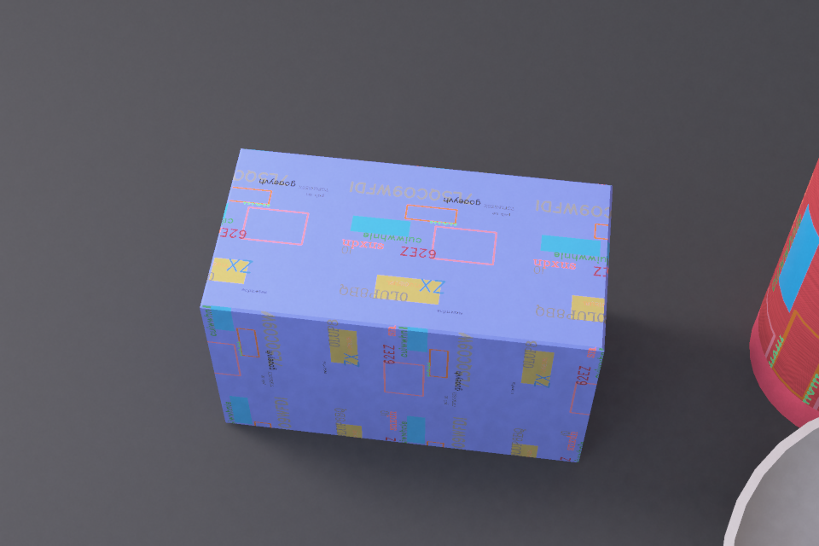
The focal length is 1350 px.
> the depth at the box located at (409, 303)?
40.5 centimetres
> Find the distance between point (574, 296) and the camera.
40.7 centimetres
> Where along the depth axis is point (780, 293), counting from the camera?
44.1 centimetres
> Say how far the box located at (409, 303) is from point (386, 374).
3.0 centimetres
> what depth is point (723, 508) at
44.7 centimetres
